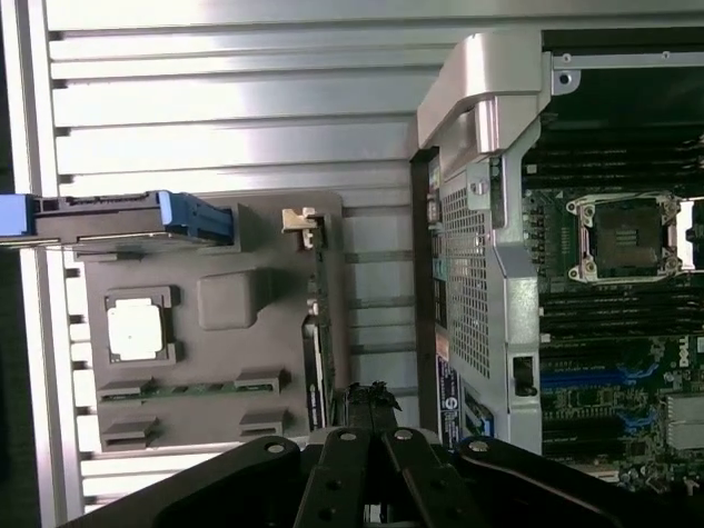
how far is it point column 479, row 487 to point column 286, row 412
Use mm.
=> About 296 mm.
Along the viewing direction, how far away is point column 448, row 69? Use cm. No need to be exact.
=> About 24 cm from the camera.
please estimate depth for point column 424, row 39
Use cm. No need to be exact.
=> 37 cm, roughly.
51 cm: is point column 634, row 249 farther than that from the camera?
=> No
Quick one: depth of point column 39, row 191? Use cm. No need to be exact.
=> The depth is 37 cm.
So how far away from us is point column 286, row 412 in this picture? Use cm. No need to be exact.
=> Close to 37 cm.
